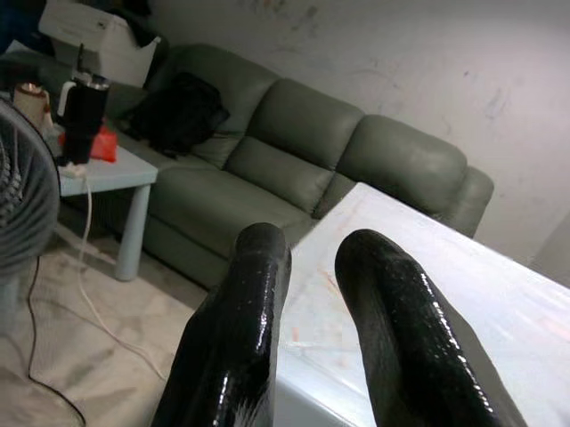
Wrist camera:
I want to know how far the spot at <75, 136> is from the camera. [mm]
approx. 951mm
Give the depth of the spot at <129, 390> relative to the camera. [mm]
approx. 924mm
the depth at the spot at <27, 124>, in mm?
approx. 356mm
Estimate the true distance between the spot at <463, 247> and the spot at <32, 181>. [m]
approx. 0.78m
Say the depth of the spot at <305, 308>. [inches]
approx. 13in
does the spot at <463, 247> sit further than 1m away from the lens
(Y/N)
N
